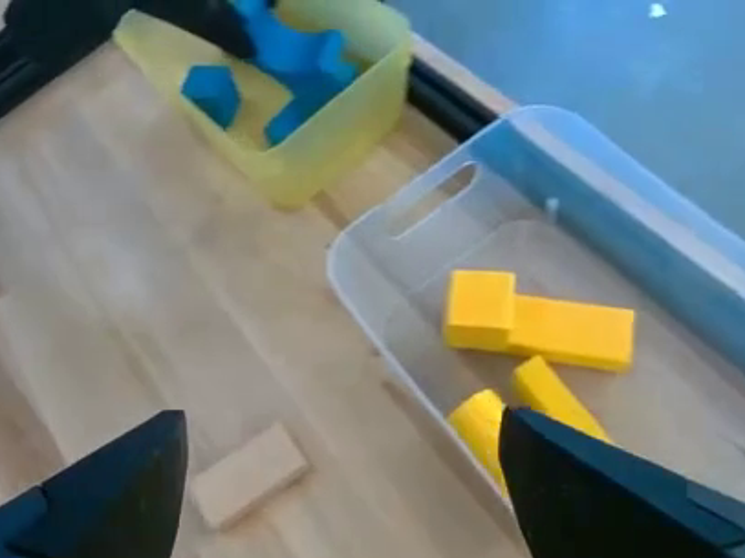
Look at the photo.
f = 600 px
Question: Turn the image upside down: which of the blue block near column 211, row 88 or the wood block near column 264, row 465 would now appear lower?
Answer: The blue block

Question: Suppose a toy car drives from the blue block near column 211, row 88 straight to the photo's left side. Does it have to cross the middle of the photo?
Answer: No

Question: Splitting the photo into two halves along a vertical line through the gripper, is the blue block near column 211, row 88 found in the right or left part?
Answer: Left

